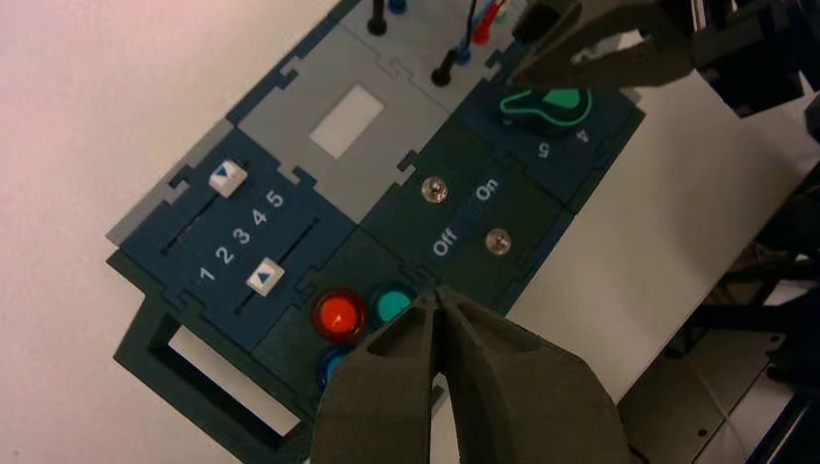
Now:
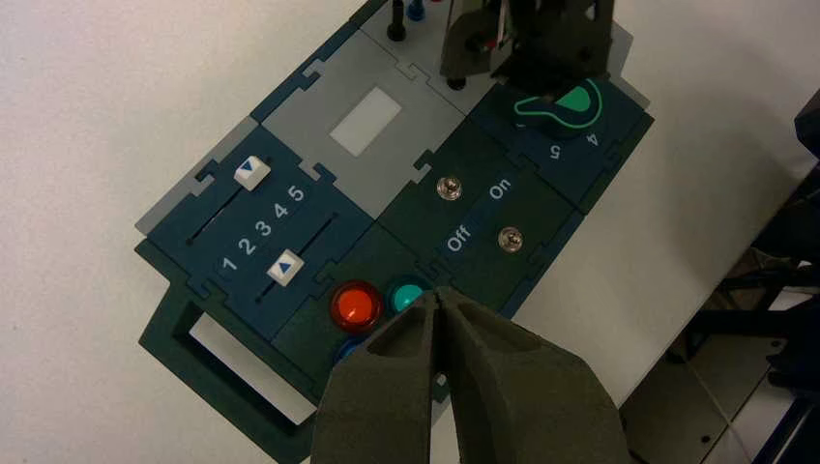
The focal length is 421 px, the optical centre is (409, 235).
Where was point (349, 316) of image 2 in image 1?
[332, 325]
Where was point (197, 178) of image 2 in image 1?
[171, 184]
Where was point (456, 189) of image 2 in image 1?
[442, 191]
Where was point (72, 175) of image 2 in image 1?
[40, 183]
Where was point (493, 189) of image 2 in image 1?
[480, 190]
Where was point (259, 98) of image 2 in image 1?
[235, 98]
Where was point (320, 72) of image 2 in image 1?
[298, 70]
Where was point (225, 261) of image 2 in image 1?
[203, 271]
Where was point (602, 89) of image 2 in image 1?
[592, 83]
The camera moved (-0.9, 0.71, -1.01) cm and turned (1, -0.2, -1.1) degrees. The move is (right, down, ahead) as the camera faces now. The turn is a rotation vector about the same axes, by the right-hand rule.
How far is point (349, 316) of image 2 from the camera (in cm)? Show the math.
In image 1: (332, 325)
Lens distortion: small
Without the rotation = (332, 325) rotated by (-1, 0.2, 1.1) degrees = (331, 331)
Parallax in x = 331 − 349 = -18 px
Pixels from centre = 331 − 409 = -78 px
Depth = (focal length × move right − pixels from centre × move ahead) / parallax = (421 × (-0.9) − (-78) × (-1.01)) / (-18) = (-378.9 − 78.78) / (-18) = -457.68 / (-18) = 25.4 cm
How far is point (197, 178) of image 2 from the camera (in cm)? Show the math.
In image 1: (171, 184)
Lens distortion: small
Without the rotation = (171, 184) rotated by (-1, 0.2, 1.1) degrees = (174, 187)
Parallax in x = 174 − 197 = -23 px
Pixels from centre = 174 − 409 = -235 px
Depth = (focal length × move right − pixels from centre × move ahead) / parallax = (421 × (-0.9) − (-235) × (-1.01)) / (-23) = (-378.9 − 237.35) / (-23) = -616.25 / (-23) = 26.8 cm
